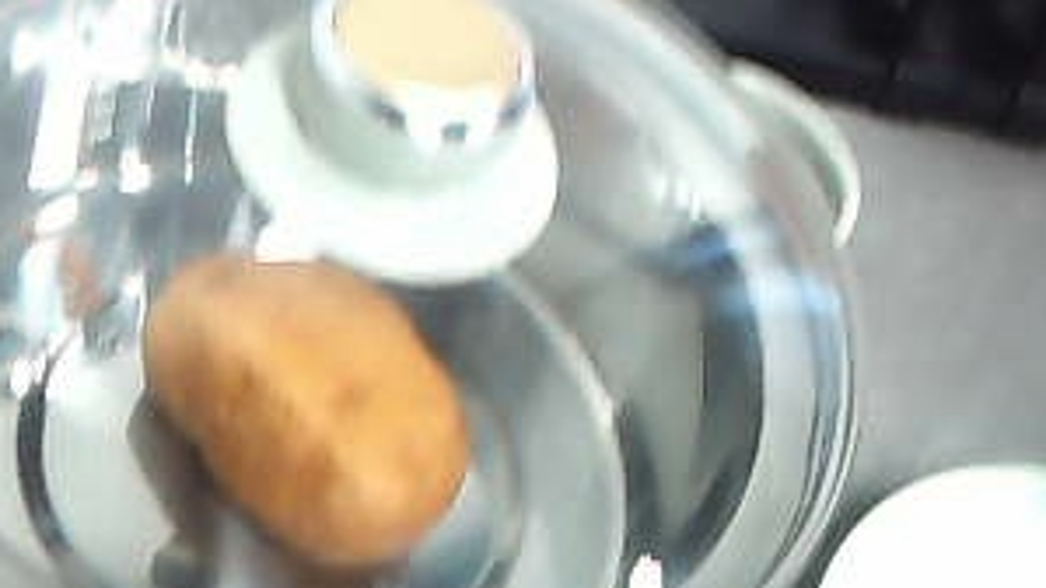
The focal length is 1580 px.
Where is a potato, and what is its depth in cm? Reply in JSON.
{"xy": [292, 369], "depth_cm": 37.8}
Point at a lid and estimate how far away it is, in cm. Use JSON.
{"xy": [166, 57], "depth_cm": 41.9}
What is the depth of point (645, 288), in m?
0.443
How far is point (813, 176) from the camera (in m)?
0.451
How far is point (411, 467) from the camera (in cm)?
37.7
